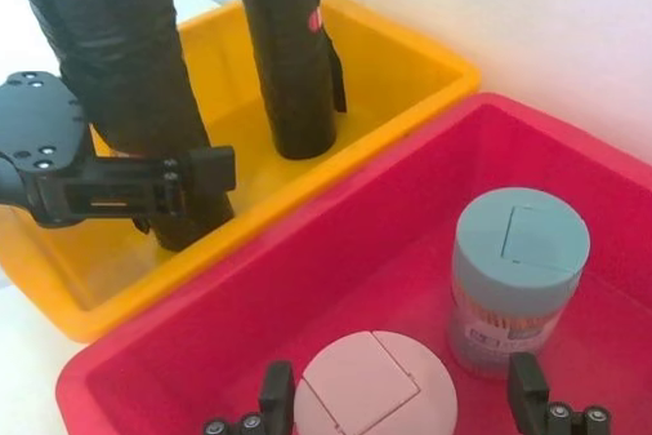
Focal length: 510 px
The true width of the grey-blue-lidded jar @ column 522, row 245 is 5 cm.
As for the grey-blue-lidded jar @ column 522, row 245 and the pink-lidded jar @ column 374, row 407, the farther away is the grey-blue-lidded jar.
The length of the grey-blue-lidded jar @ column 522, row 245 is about 7 cm.
